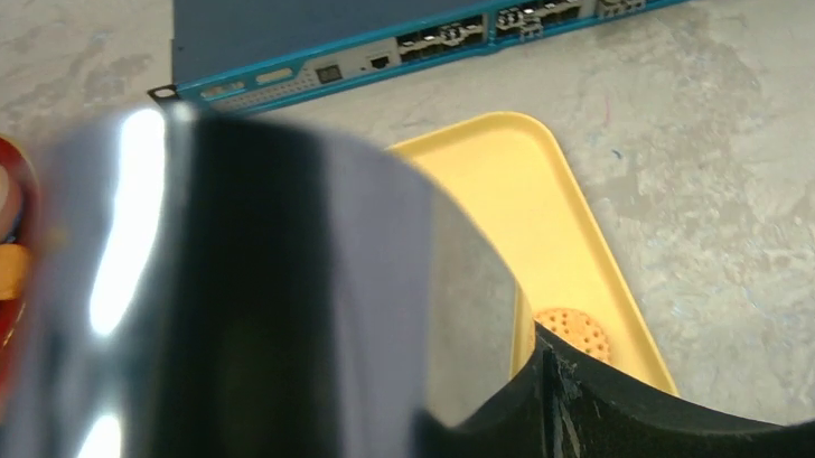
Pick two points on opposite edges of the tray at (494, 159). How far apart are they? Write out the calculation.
Actual span ≈ 18.1 cm
Opposite edges: (456, 124), (661, 357)
Span in pixels = √((661 - 456)² + (357 - 124)²) = 310 px
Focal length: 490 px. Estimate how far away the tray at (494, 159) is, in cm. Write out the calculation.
Distance from the camera = focal length × actual span / span in pixels = 490 × 18.1 / 310 = 28.6 cm
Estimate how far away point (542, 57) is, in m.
0.331
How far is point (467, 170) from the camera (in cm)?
30.8
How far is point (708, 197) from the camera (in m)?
0.283
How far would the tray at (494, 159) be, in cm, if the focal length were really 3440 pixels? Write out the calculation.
Distance from the camera = focal length × actual span / span in pixels = 3440 × 18.1 / 310 = 200.9 cm
